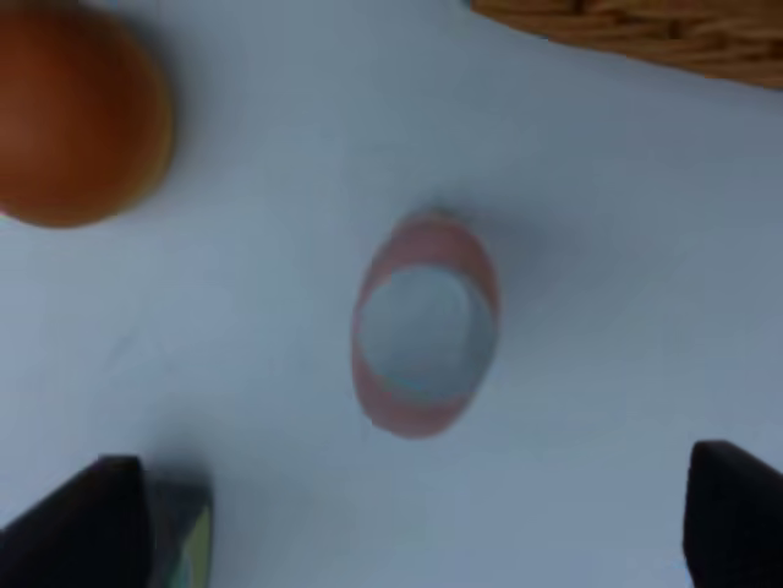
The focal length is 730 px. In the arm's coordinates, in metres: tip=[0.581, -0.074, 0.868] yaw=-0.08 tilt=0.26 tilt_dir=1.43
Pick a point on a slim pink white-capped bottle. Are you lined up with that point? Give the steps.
Slim pink white-capped bottle: at (428, 305)
Spot straight below the gripper: (406, 399)
Gap right in the picture: about 0.005 m
Gap up in the picture: about 0.022 m
Picture right, in the arm's axes = (cos(yaw), sin(yaw)) = (cos(-0.08), sin(-0.08)) = (0.997, -0.080)
Picture up, in the arm's axes = (-sin(yaw), cos(yaw)) = (0.080, 0.997)
Move = gap right * picture right + gap up * picture up = 0.005 * (0.997, -0.080) + 0.022 * (0.080, 0.997) = (0.007, 0.022) m
New position = tip + move = (0.581, -0.074) + (0.007, 0.022) = (0.588, -0.052) m
Distance to move = sqrt(0.007^2 + 0.022^2) = 0.023 m
Lined up (within 0.02 m)? 0.023 >= 0.02, so no
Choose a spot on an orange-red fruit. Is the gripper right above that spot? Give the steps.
Orange-red fruit: at (86, 104)
Spot straight below the gripper: (406, 399)
Gap right in the picture: about -0.087 m
Gap up in the picture: about 0.074 m
Picture right, in the arm's axes = (cos(yaw), sin(yaw)) = (cos(-0.08), sin(-0.08)) = (0.997, -0.080)
Picture up, in the arm's axes = (-sin(yaw), cos(yaw)) = (0.080, 0.997)
Move = gap right * picture right + gap up * picture up = -0.087 * (0.997, -0.080) + 0.074 * (0.080, 0.997) = (-0.081, 0.081) m
New position = tip + move = (0.581, -0.074) + (-0.081, 0.081) = (0.500, 0.007) m
Distance to move = sqrt((-0.081)^2 + 0.081^2) = 0.115 m
Lined up (within 0.02 m)? 0.115 >= 0.02, so no
